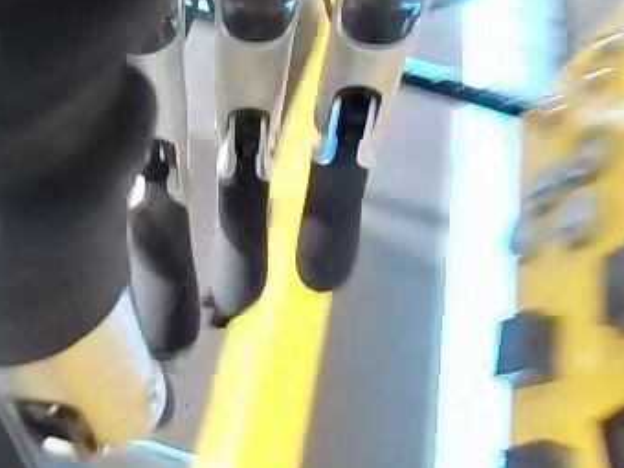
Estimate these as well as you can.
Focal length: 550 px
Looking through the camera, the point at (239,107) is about five inches away.
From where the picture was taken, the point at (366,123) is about five inches away.
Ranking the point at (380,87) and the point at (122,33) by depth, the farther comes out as the point at (380,87).
